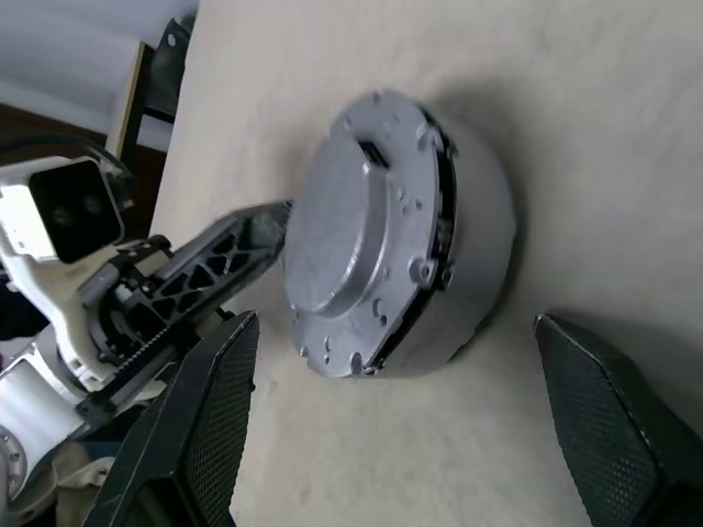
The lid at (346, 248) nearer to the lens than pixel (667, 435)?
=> no
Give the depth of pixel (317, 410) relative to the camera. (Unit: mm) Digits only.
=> 178
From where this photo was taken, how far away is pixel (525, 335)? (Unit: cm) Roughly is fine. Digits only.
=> 10
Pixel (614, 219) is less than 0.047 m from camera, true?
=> no
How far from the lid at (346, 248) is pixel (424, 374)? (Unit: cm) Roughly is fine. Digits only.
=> 4
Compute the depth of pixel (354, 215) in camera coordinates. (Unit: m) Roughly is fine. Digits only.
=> 0.10
